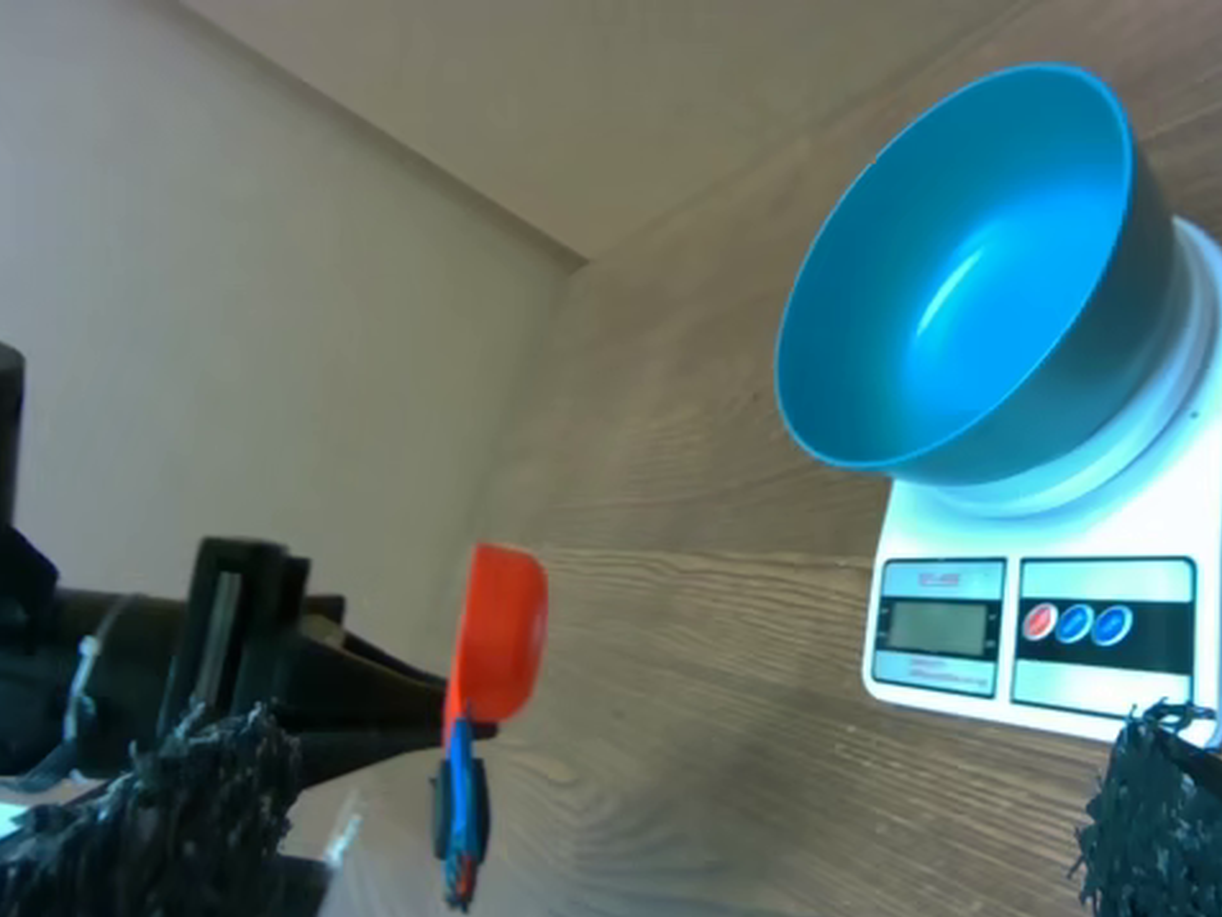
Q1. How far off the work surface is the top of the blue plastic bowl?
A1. approx. 10.4 cm

